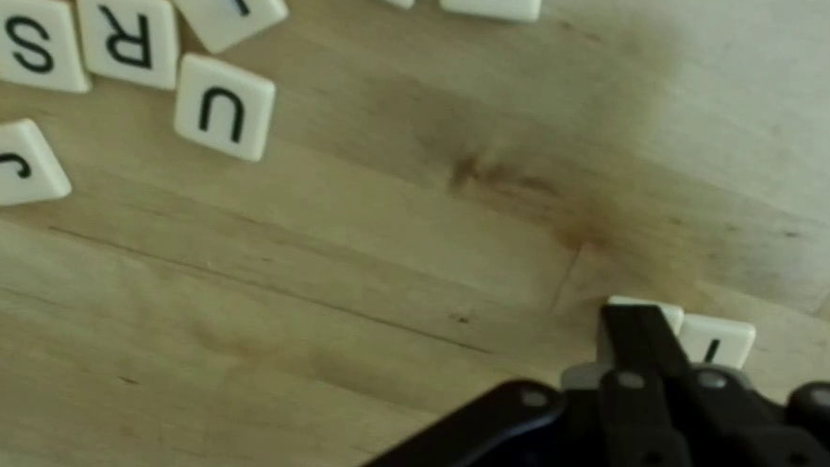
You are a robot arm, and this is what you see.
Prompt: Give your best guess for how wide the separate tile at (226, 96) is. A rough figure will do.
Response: about 2 cm

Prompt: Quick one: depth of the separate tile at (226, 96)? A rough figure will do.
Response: about 14 cm

